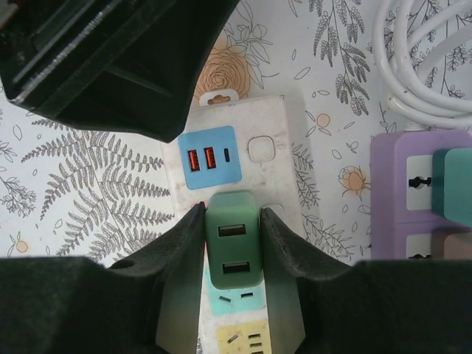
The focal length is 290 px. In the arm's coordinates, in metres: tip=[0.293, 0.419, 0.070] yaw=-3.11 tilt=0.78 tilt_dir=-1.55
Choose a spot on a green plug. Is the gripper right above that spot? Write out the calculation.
Green plug: pixel (231, 215)
Going straight down, the gripper lands at: (234, 213)
Error right in the picture ≈ -0.001 m
Error up in the picture ≈ 0.002 m
Picture right, in the arm's axes = (cos(yaw), sin(yaw)) = (cos(-3.11), sin(-3.11)) = (-1.000, -0.032)
Picture up, in the arm's axes = (-sin(yaw), cos(yaw)) = (0.032, -1.000)
Move = error right × picture right + error up × picture up = -0.001 × (-1.000, -0.032) + 0.002 × (0.032, -1.000) = (0.001, -0.002) m
Goal = tip + move = (0.293, 0.419) + (0.001, -0.002) = (0.294, 0.417) m
Distance to move = √(0.001² + (-0.002)²) = 0.002 m
Lined up (within 0.02 m)? 0.002 < 0.02, so yes
